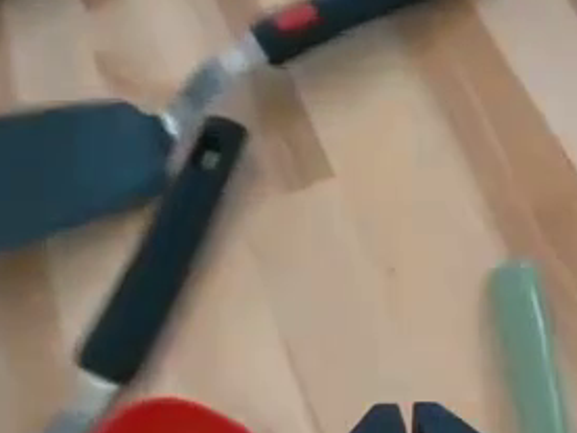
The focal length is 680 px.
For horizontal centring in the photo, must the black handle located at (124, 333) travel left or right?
right

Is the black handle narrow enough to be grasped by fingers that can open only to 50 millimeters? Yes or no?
yes

